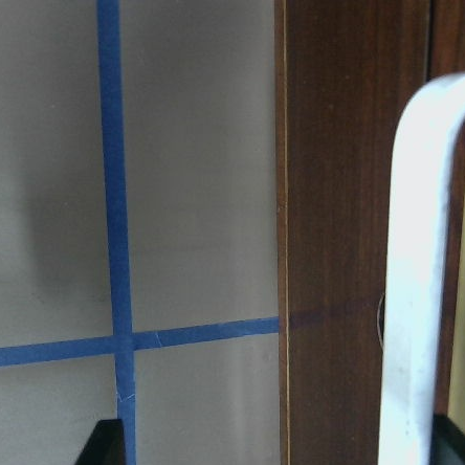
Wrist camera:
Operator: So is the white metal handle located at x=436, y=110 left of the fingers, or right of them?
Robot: Right.
